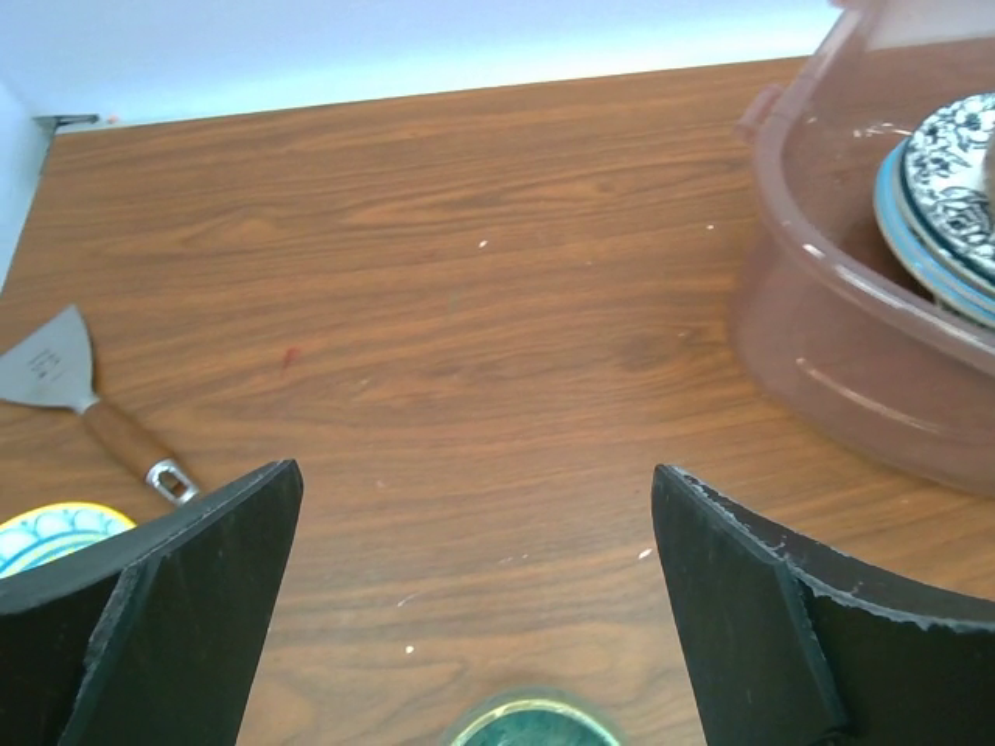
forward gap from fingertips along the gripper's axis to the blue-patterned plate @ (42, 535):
81 mm
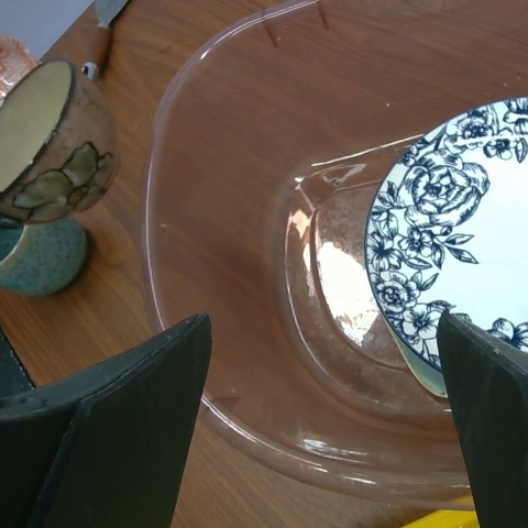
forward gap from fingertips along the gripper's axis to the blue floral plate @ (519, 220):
136 mm
